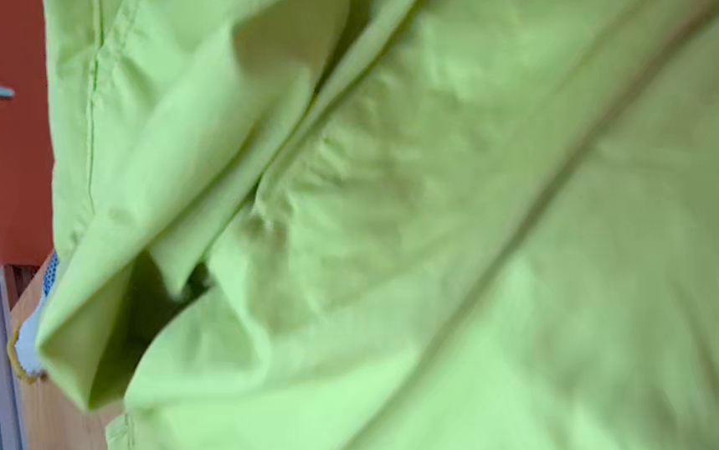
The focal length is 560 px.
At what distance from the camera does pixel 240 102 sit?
0.521ft

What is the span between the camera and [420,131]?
0.161 metres

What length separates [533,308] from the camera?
0.130 metres

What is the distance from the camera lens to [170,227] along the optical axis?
0.176m

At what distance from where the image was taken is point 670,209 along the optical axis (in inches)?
5.23

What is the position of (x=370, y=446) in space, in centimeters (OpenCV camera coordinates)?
(0.3, 5.6, 14.5)

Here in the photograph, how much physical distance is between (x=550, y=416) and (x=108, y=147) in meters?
0.162

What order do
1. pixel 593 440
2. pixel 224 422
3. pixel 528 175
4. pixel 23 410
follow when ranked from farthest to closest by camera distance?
pixel 23 410 > pixel 224 422 > pixel 528 175 > pixel 593 440

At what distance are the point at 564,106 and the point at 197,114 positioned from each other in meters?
0.096

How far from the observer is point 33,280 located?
0.520 metres

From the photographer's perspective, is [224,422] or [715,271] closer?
[715,271]

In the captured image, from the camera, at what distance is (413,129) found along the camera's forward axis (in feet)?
0.532

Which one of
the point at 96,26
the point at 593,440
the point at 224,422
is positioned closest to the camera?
the point at 593,440

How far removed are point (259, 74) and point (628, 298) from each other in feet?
0.350

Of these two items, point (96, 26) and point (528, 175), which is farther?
point (96, 26)

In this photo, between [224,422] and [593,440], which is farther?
[224,422]

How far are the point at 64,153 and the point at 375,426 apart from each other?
0.504 feet

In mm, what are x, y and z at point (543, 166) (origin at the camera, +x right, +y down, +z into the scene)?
(44, -12, 139)

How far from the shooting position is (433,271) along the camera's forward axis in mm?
138

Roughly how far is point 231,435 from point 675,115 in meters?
0.145

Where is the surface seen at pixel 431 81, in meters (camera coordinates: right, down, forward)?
(0.020, -0.036, 0.165)

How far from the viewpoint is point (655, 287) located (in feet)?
0.416

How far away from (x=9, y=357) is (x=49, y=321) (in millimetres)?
390
